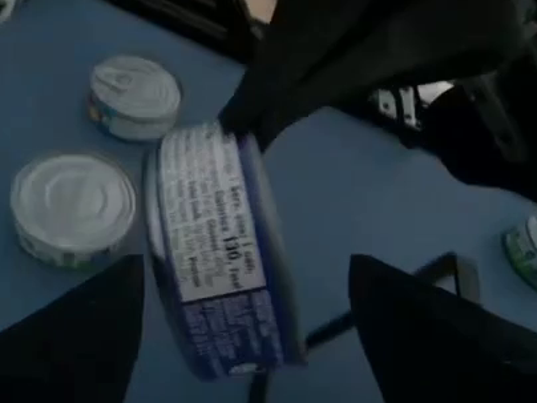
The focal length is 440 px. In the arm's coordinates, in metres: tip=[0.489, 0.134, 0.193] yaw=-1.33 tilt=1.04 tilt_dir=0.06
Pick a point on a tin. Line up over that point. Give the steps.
Tin: at (209, 257)
Spot straight below the gripper: (247, 272)
Offset right in the image ~ -0.011 m
Offset up in the image ~ 0.003 m
Image right, in the arm's axes = (cos(yaw), sin(yaw)) = (cos(-1.33), sin(-1.33)) = (0.238, -0.971)
Image up, in the arm's axes = (-sin(yaw), cos(yaw)) = (0.971, 0.238)
Move = offset right * image right + offset up * image up = -0.011 * (0.238, -0.971) + 0.003 * (0.971, 0.238) = (0.000, 0.011) m
Goal = tip + move = (0.489, 0.134) + (0.000, 0.011) = (0.489, 0.145) m
Length of the move = sqrt(0.000**2 + 0.011**2) = 0.011 m
Lined up before the move (within 0.02 m)? 0.011 < 0.02, so yes
